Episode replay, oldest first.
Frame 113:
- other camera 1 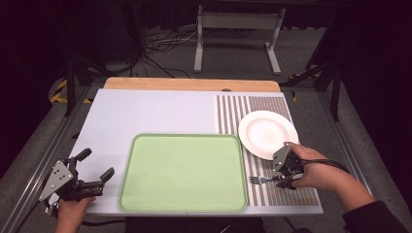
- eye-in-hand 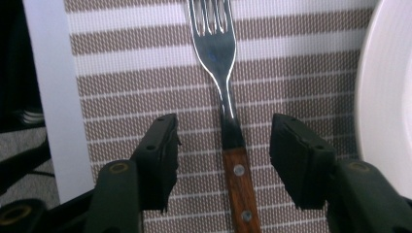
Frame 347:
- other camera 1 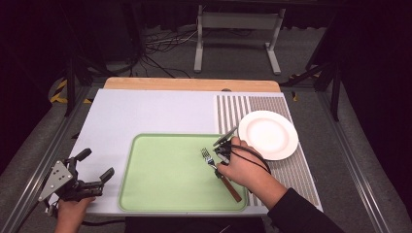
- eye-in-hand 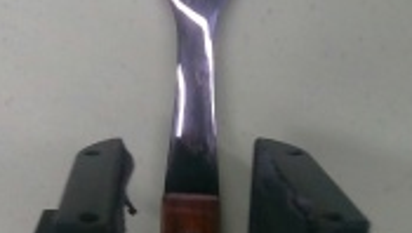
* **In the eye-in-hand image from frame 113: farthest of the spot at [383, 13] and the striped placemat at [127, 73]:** striped placemat at [127, 73]
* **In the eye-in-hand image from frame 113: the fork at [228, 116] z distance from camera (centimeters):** 12
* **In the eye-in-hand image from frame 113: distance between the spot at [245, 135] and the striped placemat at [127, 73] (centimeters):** 8
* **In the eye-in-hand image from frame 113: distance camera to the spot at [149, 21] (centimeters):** 11
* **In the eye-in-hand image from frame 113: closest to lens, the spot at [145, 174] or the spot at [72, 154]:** spot at [145, 174]
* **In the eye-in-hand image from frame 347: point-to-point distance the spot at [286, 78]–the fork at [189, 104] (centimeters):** 2
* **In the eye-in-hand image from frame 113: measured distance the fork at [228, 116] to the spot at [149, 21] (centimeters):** 7
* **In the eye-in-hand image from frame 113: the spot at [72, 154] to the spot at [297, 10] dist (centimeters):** 15
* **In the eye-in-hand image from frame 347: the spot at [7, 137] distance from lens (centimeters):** 12
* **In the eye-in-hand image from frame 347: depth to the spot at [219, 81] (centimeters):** 12
